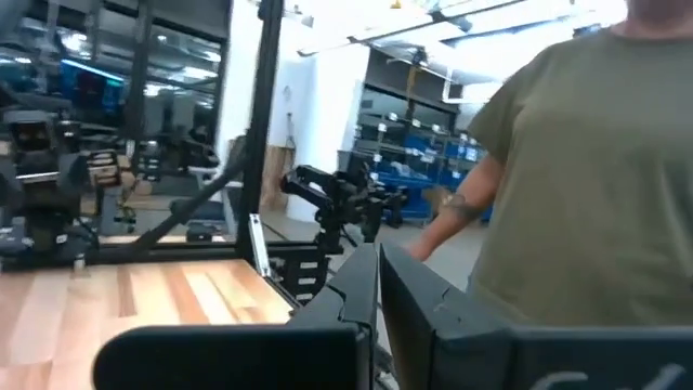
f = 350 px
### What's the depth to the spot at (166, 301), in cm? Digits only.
56.2

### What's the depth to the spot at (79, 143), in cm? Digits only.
55.0

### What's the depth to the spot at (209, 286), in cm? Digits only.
64.7

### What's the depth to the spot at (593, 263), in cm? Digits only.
43.4

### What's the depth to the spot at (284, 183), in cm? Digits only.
112.3

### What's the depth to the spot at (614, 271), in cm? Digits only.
41.8

